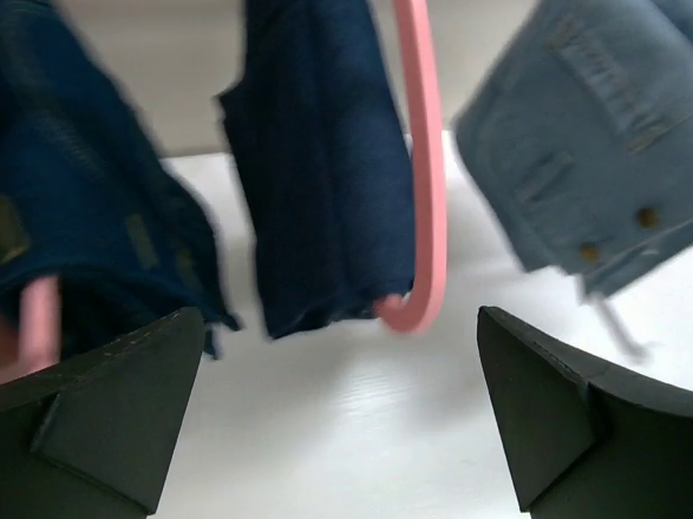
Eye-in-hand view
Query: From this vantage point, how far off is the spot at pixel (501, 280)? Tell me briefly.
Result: The spot at pixel (501, 280) sits about 64.6 cm away.
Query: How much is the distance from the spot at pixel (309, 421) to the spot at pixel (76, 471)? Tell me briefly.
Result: It's about 46.4 cm.
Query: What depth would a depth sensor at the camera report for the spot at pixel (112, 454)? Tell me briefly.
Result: 9.6 cm.
